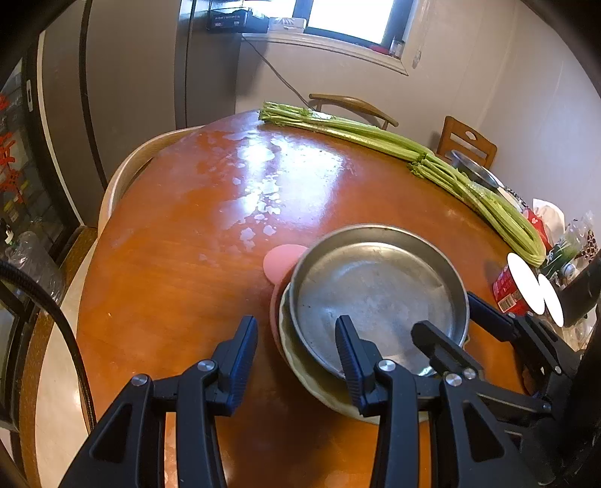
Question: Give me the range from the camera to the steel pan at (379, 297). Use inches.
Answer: ~6 in.

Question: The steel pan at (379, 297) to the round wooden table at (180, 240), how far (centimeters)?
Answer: ~19 cm.

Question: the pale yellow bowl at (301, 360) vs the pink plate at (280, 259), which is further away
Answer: The pink plate.

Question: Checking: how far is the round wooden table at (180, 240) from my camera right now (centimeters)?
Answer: ~21 cm.

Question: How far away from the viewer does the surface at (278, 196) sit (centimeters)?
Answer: ~28 cm.

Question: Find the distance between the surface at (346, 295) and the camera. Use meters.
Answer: ~0.15 m.

